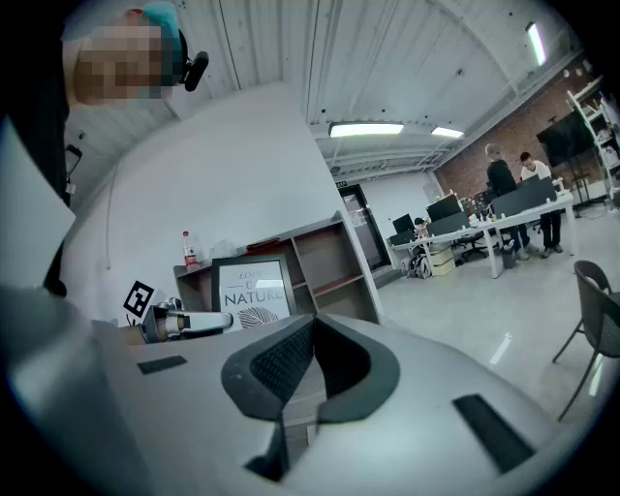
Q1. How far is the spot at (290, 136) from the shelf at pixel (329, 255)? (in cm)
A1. About 86.3cm, straight-line.

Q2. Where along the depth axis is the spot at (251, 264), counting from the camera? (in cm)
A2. Roughly 27.5cm.

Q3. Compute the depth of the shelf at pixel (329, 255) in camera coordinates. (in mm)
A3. Approximately 781mm.

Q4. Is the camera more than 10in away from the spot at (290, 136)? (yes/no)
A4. yes

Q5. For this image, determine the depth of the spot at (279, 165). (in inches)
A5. Approximately 33.0in.

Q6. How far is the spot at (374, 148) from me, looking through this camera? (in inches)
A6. It's roughly 107.0in from the lens.

